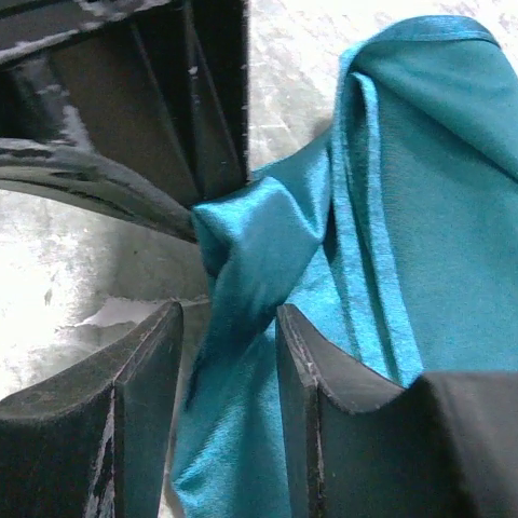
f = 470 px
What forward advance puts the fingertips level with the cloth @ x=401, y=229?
3.7 cm
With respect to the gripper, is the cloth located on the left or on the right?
Right
